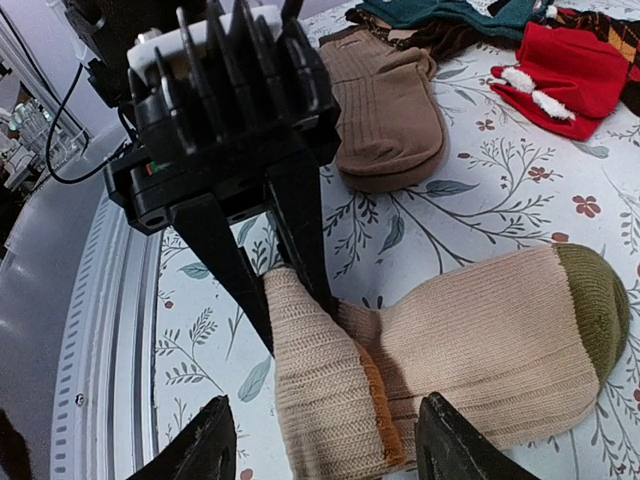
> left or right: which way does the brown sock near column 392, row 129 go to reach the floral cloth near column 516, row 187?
Right.
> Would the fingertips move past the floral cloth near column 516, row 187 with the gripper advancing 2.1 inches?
Nope.
